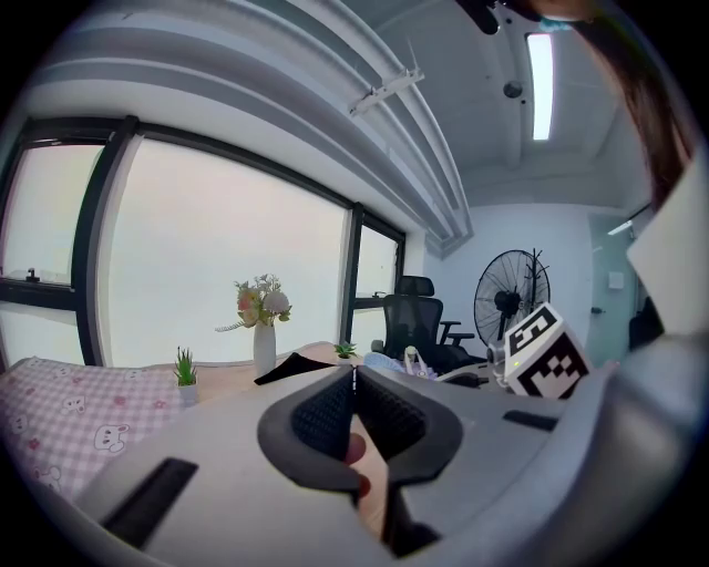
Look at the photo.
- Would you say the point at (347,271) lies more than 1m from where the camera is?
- yep
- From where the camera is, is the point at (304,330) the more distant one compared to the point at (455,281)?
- nope
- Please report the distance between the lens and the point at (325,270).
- 1.33m
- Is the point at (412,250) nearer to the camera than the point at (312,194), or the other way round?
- the point at (312,194)
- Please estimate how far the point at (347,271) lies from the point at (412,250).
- 1.05m
